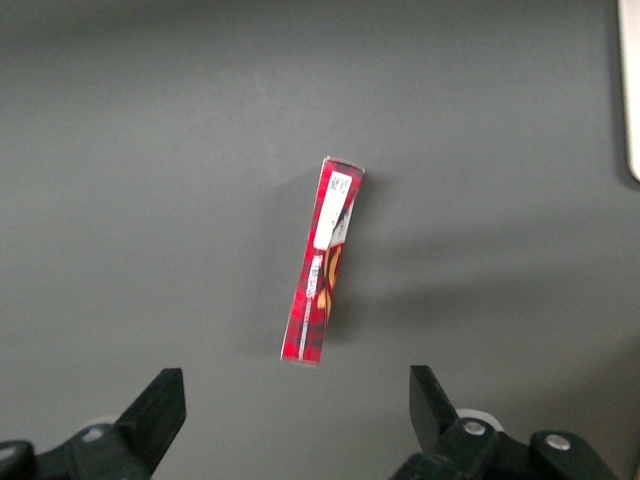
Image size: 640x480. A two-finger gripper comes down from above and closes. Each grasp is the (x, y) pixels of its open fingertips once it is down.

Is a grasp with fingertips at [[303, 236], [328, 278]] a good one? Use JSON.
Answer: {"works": false, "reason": "slips"}

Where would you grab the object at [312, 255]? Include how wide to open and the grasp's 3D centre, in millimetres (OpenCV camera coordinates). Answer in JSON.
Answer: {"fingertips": [[292, 265], [336, 274]], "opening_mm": 47, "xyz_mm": [-8, 26, 406]}

